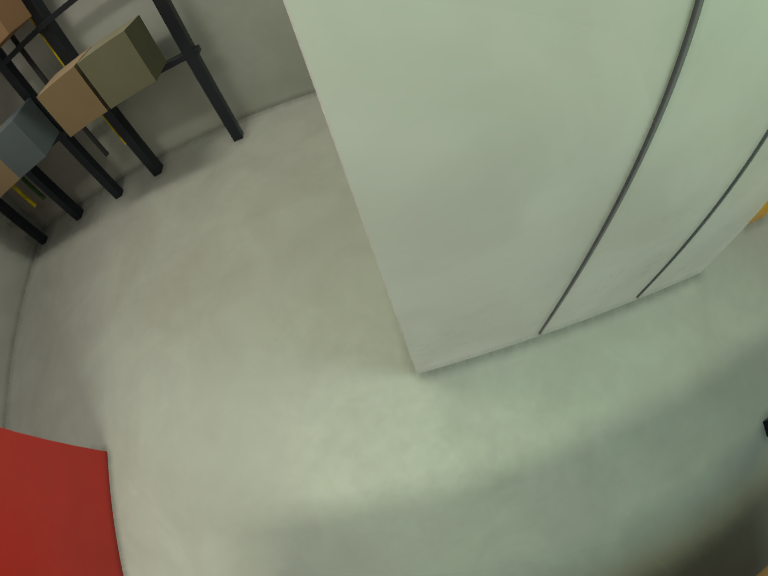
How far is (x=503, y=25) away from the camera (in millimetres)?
241

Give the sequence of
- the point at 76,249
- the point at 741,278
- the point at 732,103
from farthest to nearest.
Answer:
the point at 76,249
the point at 741,278
the point at 732,103

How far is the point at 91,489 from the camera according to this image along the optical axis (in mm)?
1000

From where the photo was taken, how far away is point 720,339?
0.980 metres

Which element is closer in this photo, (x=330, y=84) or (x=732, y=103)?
(x=330, y=84)

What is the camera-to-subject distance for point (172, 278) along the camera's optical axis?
152.1 centimetres

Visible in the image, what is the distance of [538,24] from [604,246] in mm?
546

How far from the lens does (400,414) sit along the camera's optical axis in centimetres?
110.9

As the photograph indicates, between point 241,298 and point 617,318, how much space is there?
4.694 ft

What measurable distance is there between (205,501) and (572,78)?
1.494m

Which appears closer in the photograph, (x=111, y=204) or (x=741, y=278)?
(x=741, y=278)

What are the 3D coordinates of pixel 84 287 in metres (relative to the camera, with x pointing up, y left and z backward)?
(0.003, 1.748, -1.639)

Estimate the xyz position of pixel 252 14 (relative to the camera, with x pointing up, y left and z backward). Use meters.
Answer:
(1.417, 0.681, -1.442)

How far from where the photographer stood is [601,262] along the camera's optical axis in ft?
2.388

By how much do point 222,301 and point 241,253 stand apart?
23.1 cm

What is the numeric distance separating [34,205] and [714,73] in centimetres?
326.5

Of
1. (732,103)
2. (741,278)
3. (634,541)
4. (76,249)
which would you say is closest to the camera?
(732,103)

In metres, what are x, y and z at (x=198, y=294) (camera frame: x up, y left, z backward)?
(-0.028, 0.804, -1.450)

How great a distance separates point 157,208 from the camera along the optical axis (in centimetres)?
177.8

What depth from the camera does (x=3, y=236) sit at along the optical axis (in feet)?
5.340

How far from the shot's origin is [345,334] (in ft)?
4.137

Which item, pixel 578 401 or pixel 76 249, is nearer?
pixel 578 401

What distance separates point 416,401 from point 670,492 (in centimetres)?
94.9
